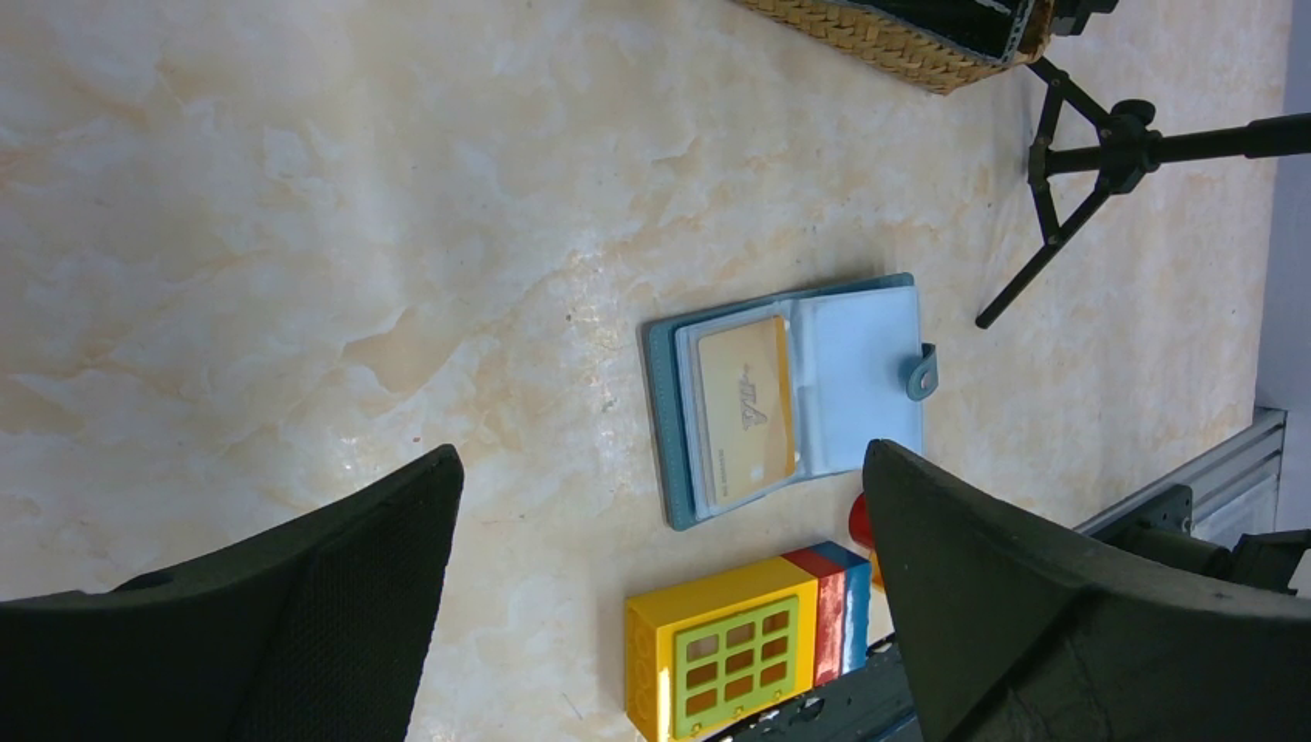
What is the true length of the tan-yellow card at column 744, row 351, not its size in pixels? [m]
0.084 m

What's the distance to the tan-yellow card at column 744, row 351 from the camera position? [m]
0.324 m

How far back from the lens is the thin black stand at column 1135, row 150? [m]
0.366 m

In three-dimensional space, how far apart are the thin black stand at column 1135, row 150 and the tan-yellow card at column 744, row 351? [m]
0.253 m

